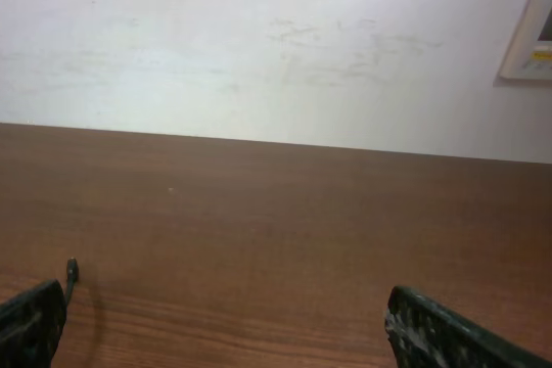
Determine the left-right offset of the metal-tipped jack seen at x=73, y=266 from the fingertips. I need it in cm. In the left-right direction, the metal-tipped jack seen at x=73, y=266 is displaced from the claw by 15.9 cm to the left.
How far does the metal-tipped jack seen at x=73, y=266 lie from the point of view of this shot (cm)? In camera coordinates, the metal-tipped jack seen at x=73, y=266 has a depth of 33.6 cm.
